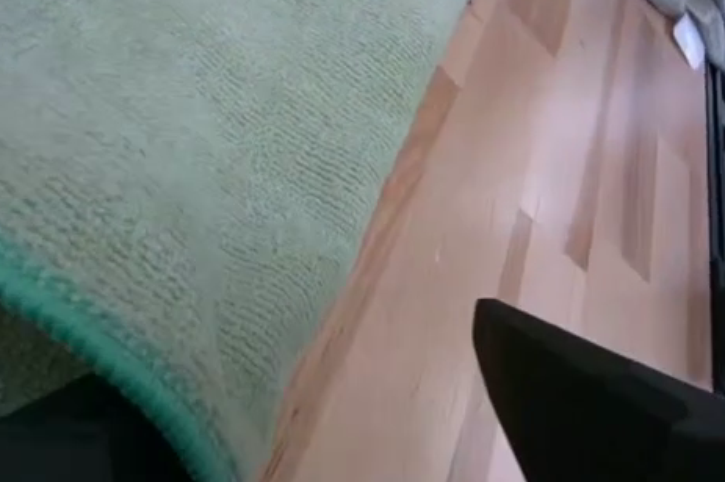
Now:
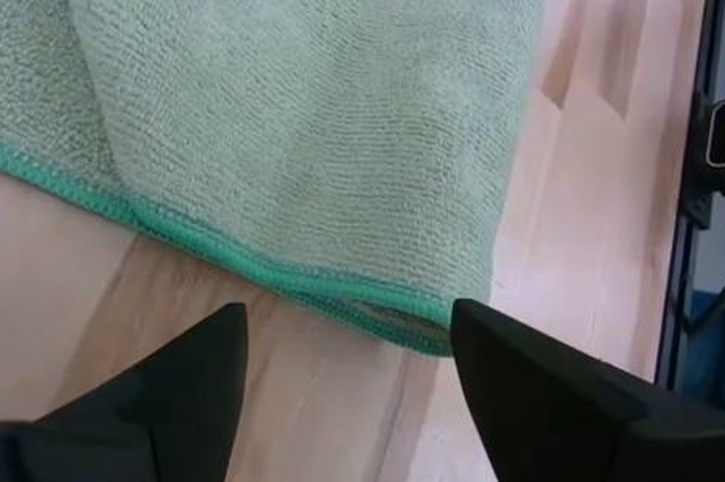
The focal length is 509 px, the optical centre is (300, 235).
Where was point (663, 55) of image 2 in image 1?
[677, 217]
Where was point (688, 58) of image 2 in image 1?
[700, 221]
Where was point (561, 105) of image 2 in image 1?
[585, 267]
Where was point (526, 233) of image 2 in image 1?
hidden
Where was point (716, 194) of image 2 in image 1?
out of view
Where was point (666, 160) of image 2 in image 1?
[693, 328]
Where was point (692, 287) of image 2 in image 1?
out of view
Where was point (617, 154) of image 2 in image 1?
[645, 321]
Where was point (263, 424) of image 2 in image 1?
out of view
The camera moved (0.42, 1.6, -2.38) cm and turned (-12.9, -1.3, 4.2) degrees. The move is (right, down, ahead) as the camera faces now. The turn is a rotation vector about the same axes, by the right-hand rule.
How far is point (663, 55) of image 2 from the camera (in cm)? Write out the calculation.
In image 1: (677, 217)
Lens distortion: small
Without the rotation = (677, 217) rotated by (12.9, 1.3, -4.2) degrees = (704, 68)
Disparity in x = 704 - 663 = 41 px
Pixels from centre = 704 - 300 = 404 px
Depth = (focal length * move right - pixels from centre * move ahead) / disparity = (509 * 0.42 - 404 * (-2.38)) / 41 = (213.78 - (-961.52)) / 41 = 1175.3 / 41 = 28.7 cm
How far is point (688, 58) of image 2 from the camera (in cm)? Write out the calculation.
In image 1: (700, 221)
Lens distortion: small
Without the rotation = (700, 221) rotated by (12.9, 1.3, -4.2) degrees = (729, 70)
Disparity in x = 729 - 688 = 41 px
Pixels from centre = 729 - 300 = 429 px
Depth = (focal length * move right - pixels from centre * move ahead) / disparity = (509 * 0.42 - 429 * (-2.38)) / 41 = (213.78 - (-1021.02)) / 41 = 1234.8 / 41 = 30.1 cm
